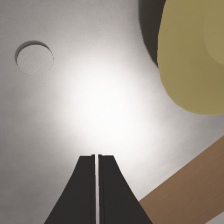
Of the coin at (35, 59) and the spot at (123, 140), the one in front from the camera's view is the coin at (35, 59).
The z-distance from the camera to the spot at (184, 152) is 35.2 centimetres.
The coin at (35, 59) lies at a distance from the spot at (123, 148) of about 15.8 centimetres.
